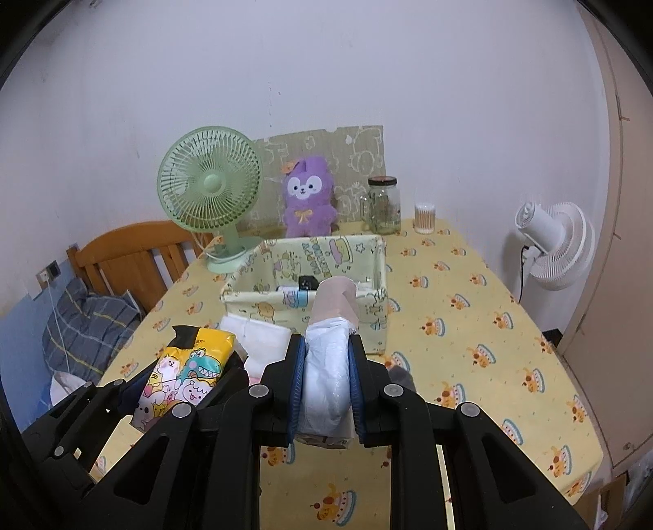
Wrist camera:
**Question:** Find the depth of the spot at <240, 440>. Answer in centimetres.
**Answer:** Estimated at 5.6 cm.

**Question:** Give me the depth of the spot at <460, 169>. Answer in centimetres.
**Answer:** Around 62.0 cm.

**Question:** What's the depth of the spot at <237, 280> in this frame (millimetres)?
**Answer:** The spot at <237, 280> sits about 324 mm away.

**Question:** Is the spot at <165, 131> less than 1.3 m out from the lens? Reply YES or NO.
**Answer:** YES

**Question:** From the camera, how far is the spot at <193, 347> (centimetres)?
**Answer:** Approximately 12.4 cm.

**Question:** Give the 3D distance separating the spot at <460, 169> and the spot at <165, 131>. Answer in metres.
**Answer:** I'd say 0.932 m.

